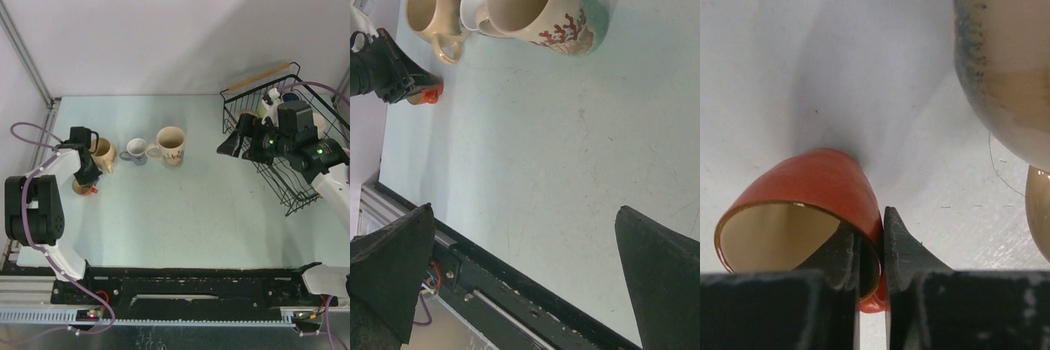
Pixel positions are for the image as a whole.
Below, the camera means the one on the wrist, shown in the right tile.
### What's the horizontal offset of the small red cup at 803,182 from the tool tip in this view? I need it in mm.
Left 27 mm.

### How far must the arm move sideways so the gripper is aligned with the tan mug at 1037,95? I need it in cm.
Right 3.4 cm.

